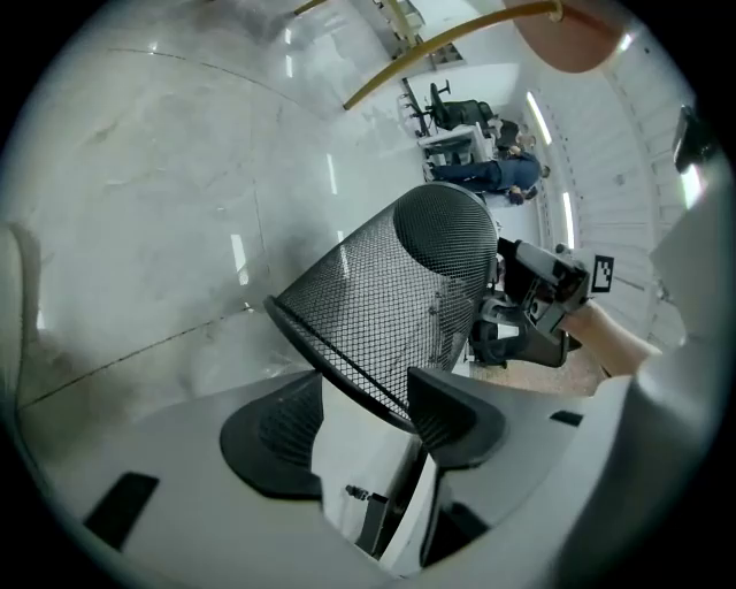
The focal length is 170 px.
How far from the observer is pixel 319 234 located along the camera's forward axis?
1.063 ft

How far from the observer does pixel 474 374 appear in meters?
1.850

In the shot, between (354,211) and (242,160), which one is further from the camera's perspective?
(354,211)

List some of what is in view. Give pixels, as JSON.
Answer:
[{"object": "wastebasket", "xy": [391, 300]}]

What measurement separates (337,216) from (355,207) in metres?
0.094

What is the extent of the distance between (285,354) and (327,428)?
195mm

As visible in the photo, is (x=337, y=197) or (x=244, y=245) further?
(x=337, y=197)

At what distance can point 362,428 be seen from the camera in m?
0.405

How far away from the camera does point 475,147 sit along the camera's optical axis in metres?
1.474

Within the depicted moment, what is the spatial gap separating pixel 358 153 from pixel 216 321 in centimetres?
56.9

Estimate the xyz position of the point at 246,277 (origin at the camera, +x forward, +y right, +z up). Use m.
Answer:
(0.205, -0.159, 0.017)

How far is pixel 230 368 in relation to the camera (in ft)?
0.580

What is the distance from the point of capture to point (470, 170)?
4.525 feet

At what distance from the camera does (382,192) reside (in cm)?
59.5

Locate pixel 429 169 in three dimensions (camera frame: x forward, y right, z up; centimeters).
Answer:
(158.7, 68.0, 130.2)

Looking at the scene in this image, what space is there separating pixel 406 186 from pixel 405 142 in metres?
0.555

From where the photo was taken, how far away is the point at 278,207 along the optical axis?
0.810 feet

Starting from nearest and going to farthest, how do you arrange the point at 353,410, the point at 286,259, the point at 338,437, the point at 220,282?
1. the point at 220,282
2. the point at 286,259
3. the point at 338,437
4. the point at 353,410
